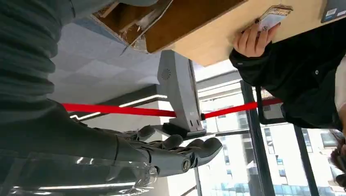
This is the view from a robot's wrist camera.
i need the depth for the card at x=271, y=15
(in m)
Looks like 0.399 m.

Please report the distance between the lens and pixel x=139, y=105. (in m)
Pixel x=139, y=105 sits about 3.740 m away.

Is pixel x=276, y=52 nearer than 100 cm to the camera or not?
Yep

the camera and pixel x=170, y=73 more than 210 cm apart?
Nope

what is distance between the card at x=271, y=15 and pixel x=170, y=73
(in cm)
103.2 cm

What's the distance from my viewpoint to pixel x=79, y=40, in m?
It's 1.706 m away.

